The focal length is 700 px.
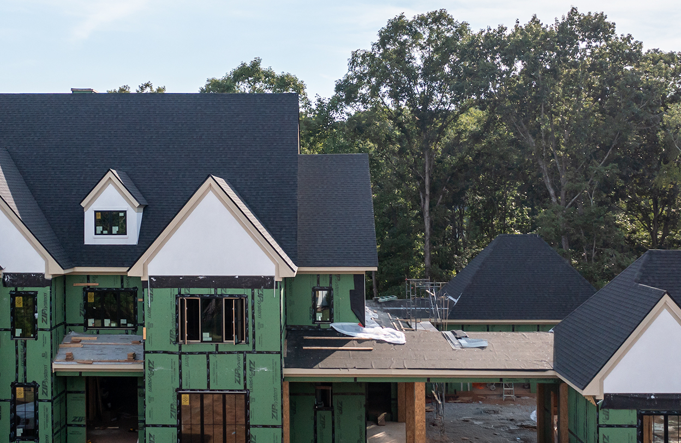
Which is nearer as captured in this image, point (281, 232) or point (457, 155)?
point (281, 232)

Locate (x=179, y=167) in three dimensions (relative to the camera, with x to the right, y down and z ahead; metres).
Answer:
(-5.52, -1.85, 24.16)

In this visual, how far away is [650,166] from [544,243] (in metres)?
15.8

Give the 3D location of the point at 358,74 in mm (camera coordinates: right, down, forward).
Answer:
(1218, -9801, 47919)

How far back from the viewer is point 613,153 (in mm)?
46243

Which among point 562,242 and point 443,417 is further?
point 562,242

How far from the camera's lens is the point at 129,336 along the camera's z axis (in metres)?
21.8

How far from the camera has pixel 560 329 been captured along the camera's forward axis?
2261cm

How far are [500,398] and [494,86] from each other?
21915 mm

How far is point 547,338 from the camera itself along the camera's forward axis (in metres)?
25.0

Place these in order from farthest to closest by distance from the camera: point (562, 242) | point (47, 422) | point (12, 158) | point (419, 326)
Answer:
1. point (562, 242)
2. point (419, 326)
3. point (12, 158)
4. point (47, 422)

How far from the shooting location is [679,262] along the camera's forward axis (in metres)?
20.8

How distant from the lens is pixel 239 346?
64.3 ft

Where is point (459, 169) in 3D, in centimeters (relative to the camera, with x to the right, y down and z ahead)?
(831, -358, 4951)

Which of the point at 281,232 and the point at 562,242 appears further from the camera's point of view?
the point at 562,242

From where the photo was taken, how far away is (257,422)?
19.6 metres

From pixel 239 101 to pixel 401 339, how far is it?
1051cm

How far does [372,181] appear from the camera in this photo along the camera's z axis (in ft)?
159

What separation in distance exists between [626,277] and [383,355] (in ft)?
25.4

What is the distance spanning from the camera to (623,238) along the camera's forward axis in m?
43.5

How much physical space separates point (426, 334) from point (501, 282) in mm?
10246

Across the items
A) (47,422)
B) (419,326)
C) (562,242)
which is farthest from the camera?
(562,242)

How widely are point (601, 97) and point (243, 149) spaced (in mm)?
29874
